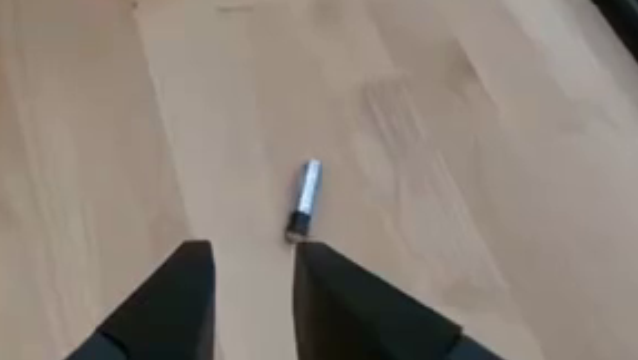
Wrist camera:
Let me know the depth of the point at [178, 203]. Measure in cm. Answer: Around 32.9 cm.
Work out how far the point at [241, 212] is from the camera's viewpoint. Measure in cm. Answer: Approximately 33.6 cm.
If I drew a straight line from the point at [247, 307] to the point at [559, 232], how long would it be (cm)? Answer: My estimate is 16.4 cm.
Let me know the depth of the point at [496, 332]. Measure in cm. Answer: The camera is 33.9 cm from the point at [496, 332].
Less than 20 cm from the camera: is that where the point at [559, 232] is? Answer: no
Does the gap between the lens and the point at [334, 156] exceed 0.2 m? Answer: yes
